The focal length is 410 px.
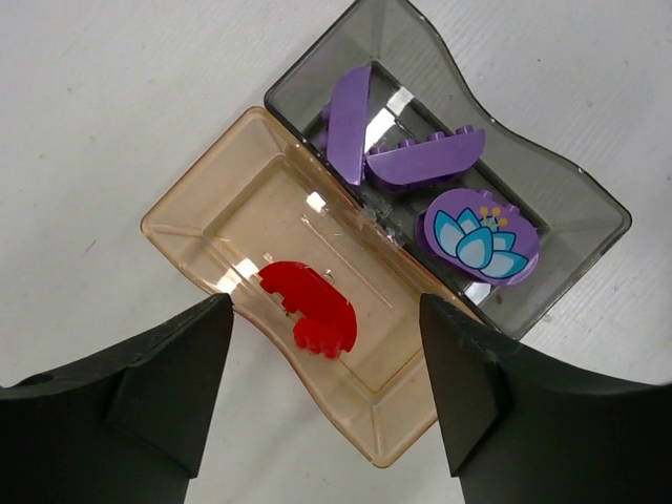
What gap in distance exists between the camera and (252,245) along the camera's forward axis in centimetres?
24.9

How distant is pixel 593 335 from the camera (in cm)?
24.3

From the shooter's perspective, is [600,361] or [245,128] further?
[600,361]

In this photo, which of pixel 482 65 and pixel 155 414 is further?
pixel 482 65

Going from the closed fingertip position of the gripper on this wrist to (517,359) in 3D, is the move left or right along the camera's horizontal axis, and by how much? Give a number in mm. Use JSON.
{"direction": "right", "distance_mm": 43}

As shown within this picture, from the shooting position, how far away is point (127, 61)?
0.25 m

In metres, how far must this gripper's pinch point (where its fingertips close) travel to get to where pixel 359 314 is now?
0.10

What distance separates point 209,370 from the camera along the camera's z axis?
12.7 cm

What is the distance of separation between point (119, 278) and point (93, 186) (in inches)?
2.34

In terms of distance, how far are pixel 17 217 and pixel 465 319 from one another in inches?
10.96

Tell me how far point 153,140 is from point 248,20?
9.4 centimetres

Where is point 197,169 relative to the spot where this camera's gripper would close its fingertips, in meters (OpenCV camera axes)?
(-0.058, -0.056, 0.036)

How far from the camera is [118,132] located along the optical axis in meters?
0.25

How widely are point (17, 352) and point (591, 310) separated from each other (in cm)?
35.3

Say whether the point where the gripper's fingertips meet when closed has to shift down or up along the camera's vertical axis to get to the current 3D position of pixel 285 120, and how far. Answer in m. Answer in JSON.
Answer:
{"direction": "up", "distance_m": 0.078}

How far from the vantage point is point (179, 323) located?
112 millimetres

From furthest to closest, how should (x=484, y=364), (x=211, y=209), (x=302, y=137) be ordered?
(x=211, y=209)
(x=302, y=137)
(x=484, y=364)

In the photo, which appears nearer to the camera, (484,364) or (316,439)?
(484,364)

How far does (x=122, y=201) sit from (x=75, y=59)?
0.09 metres

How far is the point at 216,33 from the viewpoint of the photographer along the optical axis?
0.25 meters

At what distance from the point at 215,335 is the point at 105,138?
0.19 m

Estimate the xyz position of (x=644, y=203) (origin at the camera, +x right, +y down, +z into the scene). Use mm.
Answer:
(182, -33, 242)

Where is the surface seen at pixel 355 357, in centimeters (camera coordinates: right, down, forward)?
(1.0, 6.0, 24.7)

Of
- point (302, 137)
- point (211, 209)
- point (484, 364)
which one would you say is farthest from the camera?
point (211, 209)

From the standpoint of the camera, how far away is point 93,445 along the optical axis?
68mm

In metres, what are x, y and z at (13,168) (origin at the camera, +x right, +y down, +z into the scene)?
(-0.204, -0.056, 0.254)

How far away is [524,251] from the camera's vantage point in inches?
8.30
